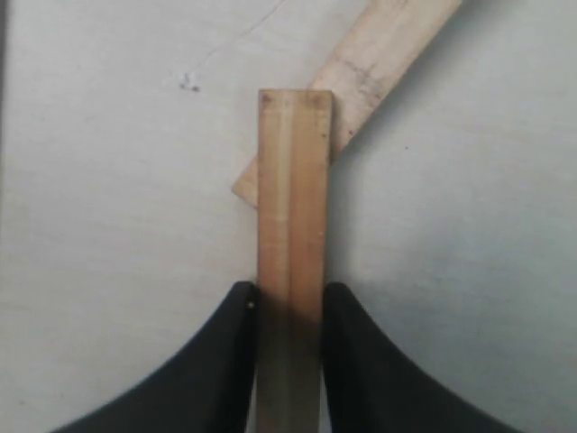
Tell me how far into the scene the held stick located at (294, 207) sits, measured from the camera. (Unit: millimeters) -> 108 mm.
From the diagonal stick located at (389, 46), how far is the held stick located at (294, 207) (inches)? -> 2 in.
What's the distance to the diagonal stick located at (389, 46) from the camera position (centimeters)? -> 11 cm.
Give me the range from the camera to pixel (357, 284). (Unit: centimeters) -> 13 cm.
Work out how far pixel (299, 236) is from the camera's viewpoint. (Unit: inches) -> 4 in.
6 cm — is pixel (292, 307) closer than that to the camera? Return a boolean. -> False
